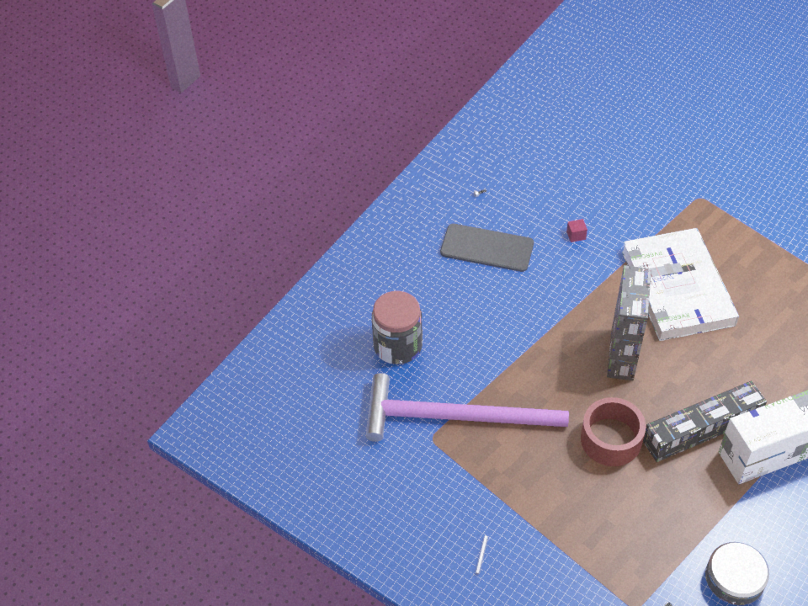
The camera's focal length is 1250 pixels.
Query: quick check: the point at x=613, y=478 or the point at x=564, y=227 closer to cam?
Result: The point at x=613, y=478.
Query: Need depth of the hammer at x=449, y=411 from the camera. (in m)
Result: 1.94m.
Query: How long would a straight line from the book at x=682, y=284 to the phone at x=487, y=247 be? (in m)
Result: 0.33m.
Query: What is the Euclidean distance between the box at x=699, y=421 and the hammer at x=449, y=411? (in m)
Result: 0.38m.
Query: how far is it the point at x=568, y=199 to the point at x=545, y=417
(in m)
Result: 0.47m.
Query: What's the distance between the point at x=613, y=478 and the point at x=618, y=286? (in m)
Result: 0.37m.
